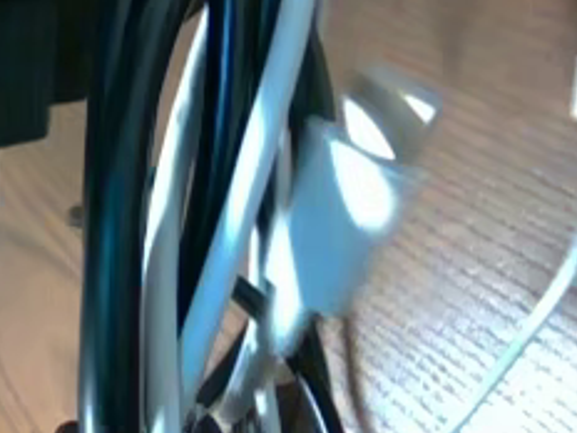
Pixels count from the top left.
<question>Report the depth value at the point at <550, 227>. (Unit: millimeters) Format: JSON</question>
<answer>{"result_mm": 213}</answer>
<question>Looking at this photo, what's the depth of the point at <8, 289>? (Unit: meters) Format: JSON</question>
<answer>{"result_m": 0.360}</answer>
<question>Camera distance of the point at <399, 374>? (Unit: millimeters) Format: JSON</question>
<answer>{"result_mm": 236}</answer>
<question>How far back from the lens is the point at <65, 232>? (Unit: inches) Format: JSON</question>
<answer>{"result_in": 13.1}</answer>
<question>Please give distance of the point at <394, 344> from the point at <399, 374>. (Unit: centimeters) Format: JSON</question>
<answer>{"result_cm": 0.8}</answer>
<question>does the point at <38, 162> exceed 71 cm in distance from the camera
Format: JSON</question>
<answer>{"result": false}</answer>
